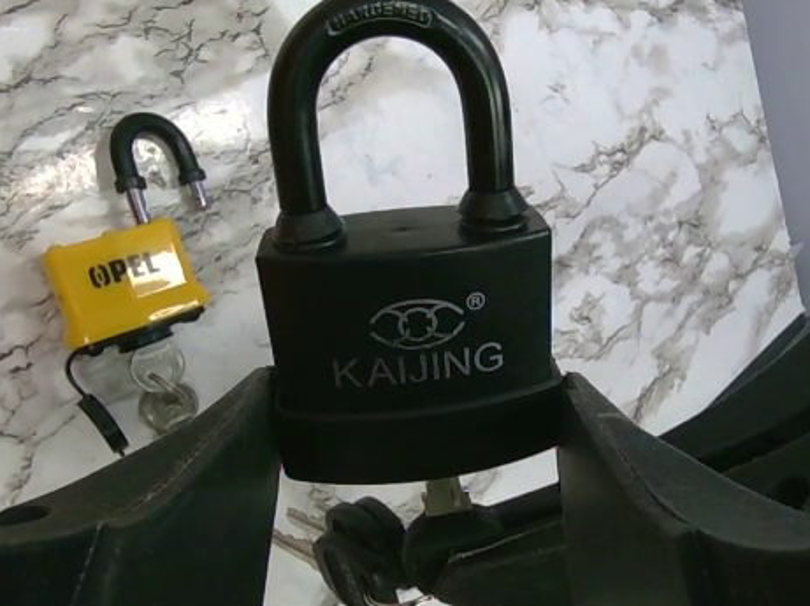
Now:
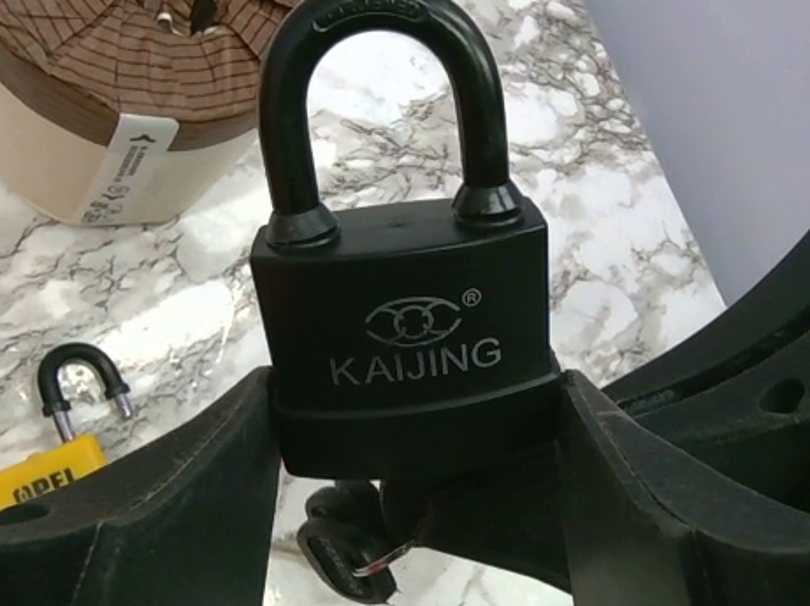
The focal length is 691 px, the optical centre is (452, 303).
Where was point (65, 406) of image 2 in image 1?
[141, 183]
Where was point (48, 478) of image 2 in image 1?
[126, 260]
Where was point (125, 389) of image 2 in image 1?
[201, 175]
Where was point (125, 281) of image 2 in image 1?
[204, 52]
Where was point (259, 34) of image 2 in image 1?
out of view
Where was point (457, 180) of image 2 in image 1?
[554, 3]
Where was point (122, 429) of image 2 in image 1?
[193, 220]
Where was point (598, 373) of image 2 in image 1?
[656, 242]
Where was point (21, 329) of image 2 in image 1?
[89, 87]
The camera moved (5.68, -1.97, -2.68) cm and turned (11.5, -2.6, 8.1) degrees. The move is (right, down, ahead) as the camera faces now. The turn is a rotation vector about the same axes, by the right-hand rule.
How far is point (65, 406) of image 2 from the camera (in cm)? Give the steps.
Match in image 1: (141, 183)
Lens distortion: small
Corrected for the turn = (141, 183) rotated by (-11.5, 2.6, -8.1) degrees = (177, 365)
Disparity in x = 177 - 65 = 112 px
Pixels from centre = 177 - 452 = -275 px
Depth = (focal length × move right - pixels from centre × move ahead) / disparity = (691 × 5.68 - (-275) × (-2.68)) / 112 = (3924.88 - 737) / 112 = 3187.88 / 112 = 28.5 cm
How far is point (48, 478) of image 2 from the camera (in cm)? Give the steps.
Match in image 1: (126, 260)
Lens distortion: small
Corrected for the turn = (126, 260) rotated by (-11.5, 2.6, -8.1) degrees = (166, 443)
Disparity in x = 166 - 48 = 118 px
Pixels from centre = 166 - 452 = -286 px
Depth = (focal length × move right - pixels from centre × move ahead) / disparity = (691 × 5.68 - (-286) × (-2.68)) / 118 = (3924.88 - 766.48) / 118 = 3158.4 / 118 = 26.8 cm
